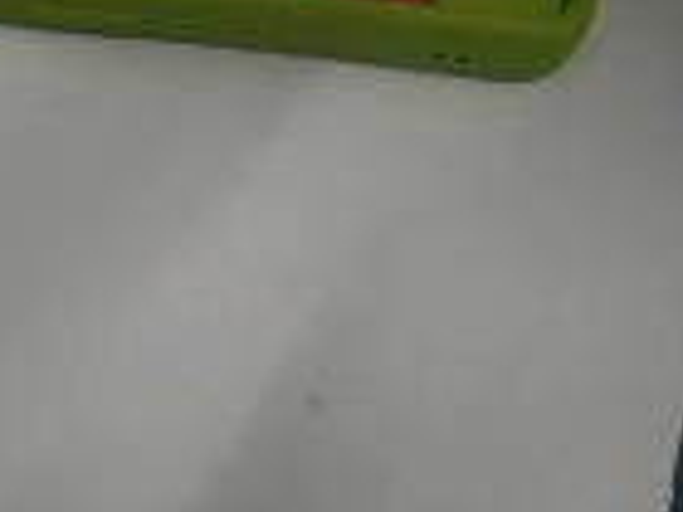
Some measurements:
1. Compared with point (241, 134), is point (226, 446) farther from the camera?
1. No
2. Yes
1
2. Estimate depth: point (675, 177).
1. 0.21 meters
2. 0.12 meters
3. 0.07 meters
1
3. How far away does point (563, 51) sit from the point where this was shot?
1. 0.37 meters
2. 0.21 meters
2
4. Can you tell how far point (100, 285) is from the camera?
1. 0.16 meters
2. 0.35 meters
1
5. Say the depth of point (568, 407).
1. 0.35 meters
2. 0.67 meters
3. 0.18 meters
3
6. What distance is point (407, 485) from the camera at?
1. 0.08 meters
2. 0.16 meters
2
